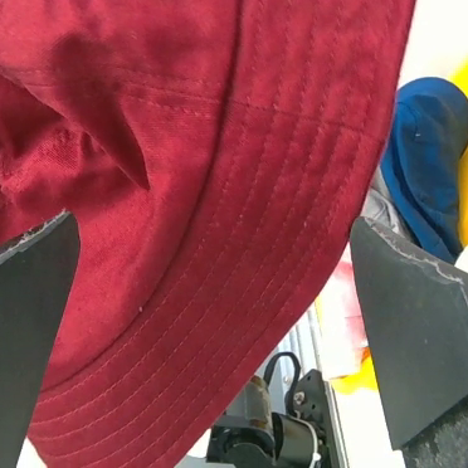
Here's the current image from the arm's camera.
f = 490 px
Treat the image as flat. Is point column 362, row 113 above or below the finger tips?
above

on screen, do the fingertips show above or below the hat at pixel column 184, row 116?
below

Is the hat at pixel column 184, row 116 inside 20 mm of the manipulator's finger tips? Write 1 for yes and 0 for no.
0

